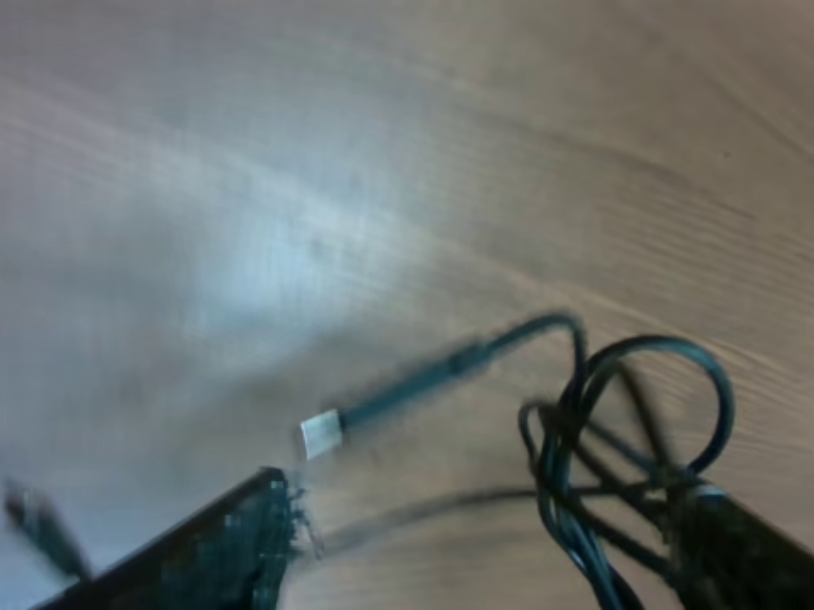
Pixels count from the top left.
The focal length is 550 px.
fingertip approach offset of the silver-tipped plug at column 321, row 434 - 17 centimetres
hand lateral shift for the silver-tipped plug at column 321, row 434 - left by 9 centimetres
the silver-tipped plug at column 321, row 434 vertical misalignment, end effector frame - down by 13 centimetres
